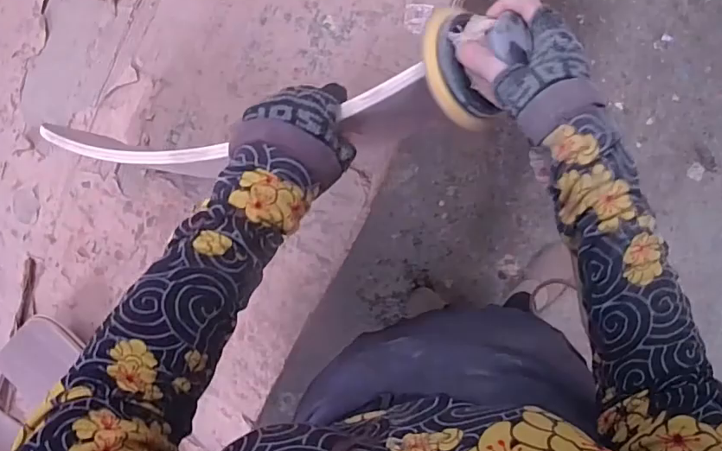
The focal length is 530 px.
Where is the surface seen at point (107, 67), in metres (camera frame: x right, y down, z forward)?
(-0.394, -0.250, 0.742)

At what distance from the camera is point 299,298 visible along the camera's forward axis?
2.230 ft

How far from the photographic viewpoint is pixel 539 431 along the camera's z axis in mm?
289

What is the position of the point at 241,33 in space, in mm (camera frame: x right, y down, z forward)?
(-159, -263, 679)

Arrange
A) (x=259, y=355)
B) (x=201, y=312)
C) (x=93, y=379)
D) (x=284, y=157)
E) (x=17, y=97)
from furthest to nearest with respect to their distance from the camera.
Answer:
(x=17, y=97) → (x=259, y=355) → (x=284, y=157) → (x=201, y=312) → (x=93, y=379)

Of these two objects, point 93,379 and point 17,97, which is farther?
point 17,97

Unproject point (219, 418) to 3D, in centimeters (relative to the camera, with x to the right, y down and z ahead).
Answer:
(-19.7, 27.8, 70.9)

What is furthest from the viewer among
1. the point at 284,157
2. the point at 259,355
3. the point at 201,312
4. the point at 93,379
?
the point at 259,355

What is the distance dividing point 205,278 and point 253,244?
0.164ft

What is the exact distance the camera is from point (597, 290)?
39.3 centimetres

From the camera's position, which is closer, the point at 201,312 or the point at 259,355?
the point at 201,312

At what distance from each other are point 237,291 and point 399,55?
371 mm

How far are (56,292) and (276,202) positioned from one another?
56.7 cm

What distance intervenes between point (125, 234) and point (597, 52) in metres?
1.237

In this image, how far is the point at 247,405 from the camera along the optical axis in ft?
2.281

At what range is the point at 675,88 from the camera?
4.047 feet

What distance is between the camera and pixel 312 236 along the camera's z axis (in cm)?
66.9

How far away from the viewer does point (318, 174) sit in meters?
0.462

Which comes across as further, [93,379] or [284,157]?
[284,157]

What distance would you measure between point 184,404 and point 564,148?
34.9 cm

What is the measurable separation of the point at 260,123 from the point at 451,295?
1.047m

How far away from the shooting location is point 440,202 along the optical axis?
142.0 cm

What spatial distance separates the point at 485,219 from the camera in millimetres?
1392
